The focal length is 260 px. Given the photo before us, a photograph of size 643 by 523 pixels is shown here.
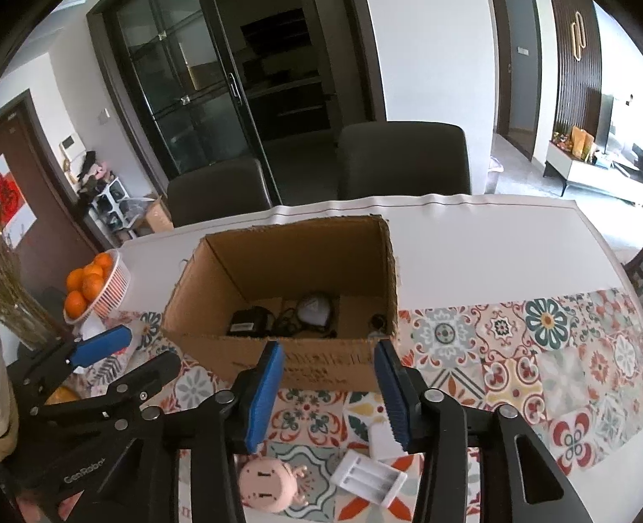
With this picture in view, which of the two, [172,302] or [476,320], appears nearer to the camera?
[172,302]

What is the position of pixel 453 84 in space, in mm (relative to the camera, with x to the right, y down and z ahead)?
(633, -885, 924)

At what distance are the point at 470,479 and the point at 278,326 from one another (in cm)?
32.5

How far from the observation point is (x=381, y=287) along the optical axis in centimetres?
34.7

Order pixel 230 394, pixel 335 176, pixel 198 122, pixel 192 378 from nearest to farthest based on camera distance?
pixel 230 394 < pixel 192 378 < pixel 198 122 < pixel 335 176

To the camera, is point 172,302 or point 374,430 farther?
point 172,302

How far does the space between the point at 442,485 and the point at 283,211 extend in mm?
591

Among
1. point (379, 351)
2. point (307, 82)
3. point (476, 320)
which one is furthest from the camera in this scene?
point (307, 82)

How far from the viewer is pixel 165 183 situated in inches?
61.80

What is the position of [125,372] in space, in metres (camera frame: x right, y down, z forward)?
(-0.391, 0.208, 0.365)

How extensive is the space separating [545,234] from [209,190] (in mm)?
841

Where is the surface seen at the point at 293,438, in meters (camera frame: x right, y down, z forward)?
(-0.036, 0.213, 0.258)

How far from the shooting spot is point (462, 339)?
0.300 m

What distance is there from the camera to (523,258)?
1.189ft

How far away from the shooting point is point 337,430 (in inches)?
10.11

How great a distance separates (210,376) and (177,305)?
0.152 metres

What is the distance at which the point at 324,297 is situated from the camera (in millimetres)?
359

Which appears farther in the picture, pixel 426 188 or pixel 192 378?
pixel 426 188

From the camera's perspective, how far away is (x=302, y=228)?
0.951ft

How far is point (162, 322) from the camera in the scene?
8.98 inches

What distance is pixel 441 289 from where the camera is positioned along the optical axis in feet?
1.192

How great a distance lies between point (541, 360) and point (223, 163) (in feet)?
2.660

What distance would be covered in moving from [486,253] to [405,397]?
0.412 metres
